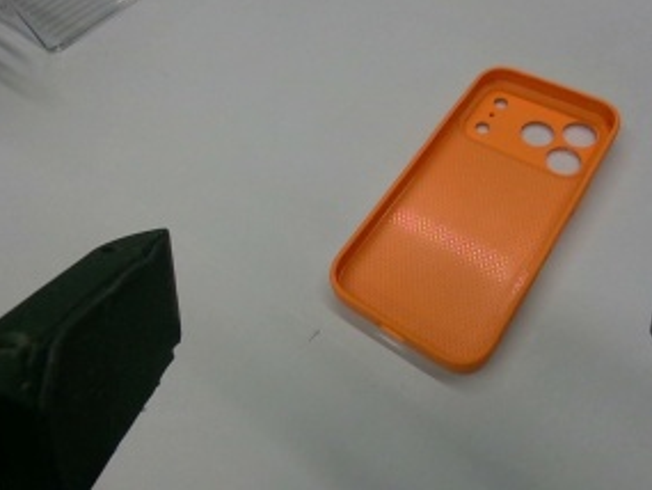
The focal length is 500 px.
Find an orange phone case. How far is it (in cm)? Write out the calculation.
Pixel: (440, 259)
Opposite edges: (407, 167), (550, 249)
Apparent span = sqrt((550 - 407)**2 + (249 - 167)**2) = 165 px
Real span ~ 7.6 cm
Distance from the camera = focal length * real span / apparent span = 500 * 7.6 / 165 = 23.0 cm
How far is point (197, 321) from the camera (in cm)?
21.6
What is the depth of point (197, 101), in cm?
29.4
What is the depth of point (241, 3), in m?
0.35
